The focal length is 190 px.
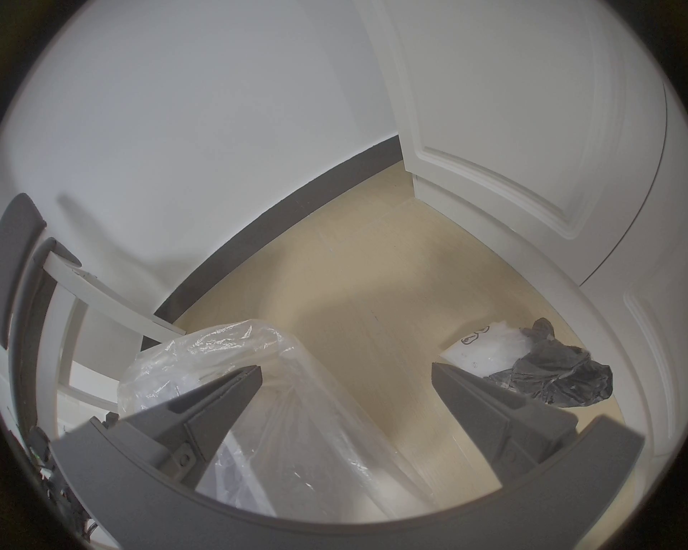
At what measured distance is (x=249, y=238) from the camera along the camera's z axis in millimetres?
522

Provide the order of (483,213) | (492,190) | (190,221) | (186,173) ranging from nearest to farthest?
1. (492,190)
2. (483,213)
3. (186,173)
4. (190,221)

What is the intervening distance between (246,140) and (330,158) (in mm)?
228

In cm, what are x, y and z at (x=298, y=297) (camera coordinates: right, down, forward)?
(-10.2, 5.1, 40.9)

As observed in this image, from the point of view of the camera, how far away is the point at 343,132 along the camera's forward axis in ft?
1.397

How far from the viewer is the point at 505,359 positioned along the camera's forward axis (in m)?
0.157

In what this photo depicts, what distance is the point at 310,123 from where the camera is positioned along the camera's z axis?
378mm

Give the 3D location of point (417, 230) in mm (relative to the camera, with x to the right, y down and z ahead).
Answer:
(166, -100, 395)

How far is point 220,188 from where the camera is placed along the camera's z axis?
0.391 m

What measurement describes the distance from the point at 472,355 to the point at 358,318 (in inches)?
7.81

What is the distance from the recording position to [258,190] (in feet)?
1.453

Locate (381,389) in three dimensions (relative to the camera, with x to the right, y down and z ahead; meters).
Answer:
(0.059, 0.179, 0.259)

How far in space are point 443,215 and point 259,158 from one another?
0.470 meters

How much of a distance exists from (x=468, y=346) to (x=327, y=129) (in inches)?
21.71

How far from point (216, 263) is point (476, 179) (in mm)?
691

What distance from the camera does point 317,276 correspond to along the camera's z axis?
42.3 centimetres

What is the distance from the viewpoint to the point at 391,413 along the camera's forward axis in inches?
9.22

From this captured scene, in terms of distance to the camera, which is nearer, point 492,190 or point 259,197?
point 492,190

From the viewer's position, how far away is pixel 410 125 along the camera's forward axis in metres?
0.273

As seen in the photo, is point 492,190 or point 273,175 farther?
point 273,175

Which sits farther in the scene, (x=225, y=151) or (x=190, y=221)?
(x=190, y=221)

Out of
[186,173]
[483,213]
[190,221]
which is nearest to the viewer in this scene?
[483,213]

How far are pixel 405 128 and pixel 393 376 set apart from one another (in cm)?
44.6
